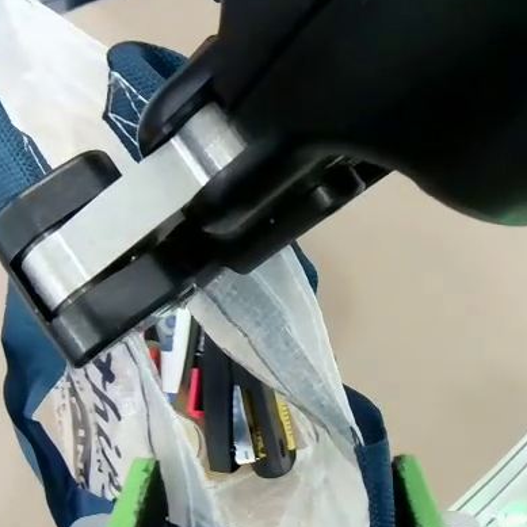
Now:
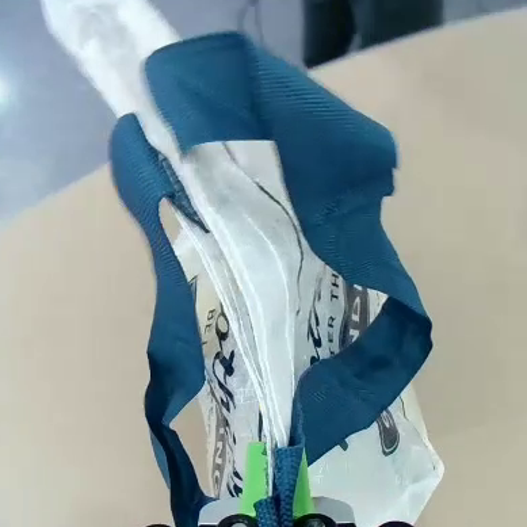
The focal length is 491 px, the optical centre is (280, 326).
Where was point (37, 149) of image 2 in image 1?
out of view
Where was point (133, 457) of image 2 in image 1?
out of view
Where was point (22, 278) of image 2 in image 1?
out of view
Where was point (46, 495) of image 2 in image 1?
out of view
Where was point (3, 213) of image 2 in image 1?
out of view
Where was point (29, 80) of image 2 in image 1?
out of view
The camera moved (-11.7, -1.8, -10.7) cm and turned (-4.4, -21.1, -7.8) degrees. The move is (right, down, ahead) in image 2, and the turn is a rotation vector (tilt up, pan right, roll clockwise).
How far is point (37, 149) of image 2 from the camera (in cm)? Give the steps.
In image 1: out of view, so can't triangulate
Depth ≈ 143.7 cm
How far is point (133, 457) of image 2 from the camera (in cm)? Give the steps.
In image 1: out of view, so can't triangulate
Depth ≈ 50.1 cm
